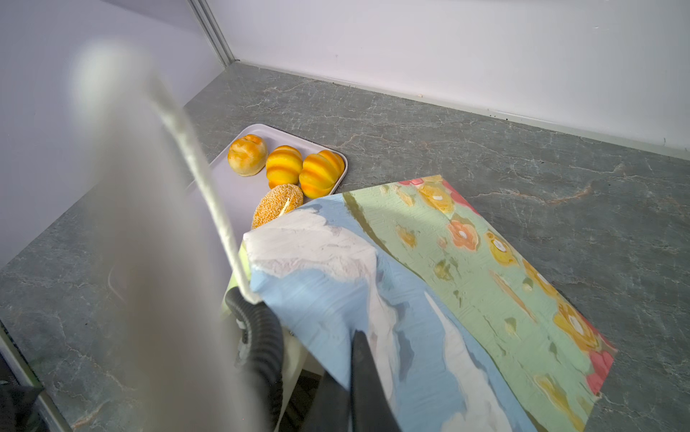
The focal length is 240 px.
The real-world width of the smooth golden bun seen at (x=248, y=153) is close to 7.4 cm.
